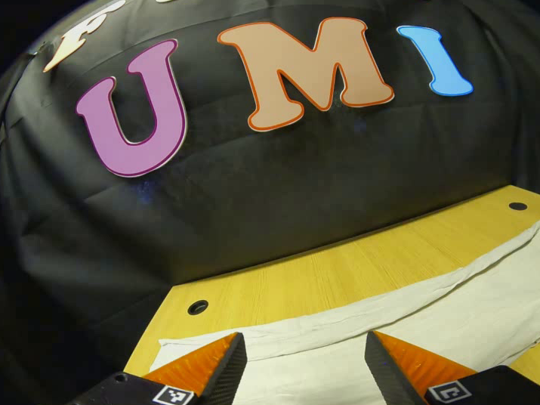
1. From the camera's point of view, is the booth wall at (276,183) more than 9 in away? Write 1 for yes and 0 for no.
1
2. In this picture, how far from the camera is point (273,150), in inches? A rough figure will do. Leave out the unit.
20
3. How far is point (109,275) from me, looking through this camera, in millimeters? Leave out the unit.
547
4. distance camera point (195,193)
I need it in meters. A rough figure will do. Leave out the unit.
0.52
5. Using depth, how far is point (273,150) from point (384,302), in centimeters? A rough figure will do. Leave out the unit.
39
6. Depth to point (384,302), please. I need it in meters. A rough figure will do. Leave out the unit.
0.30
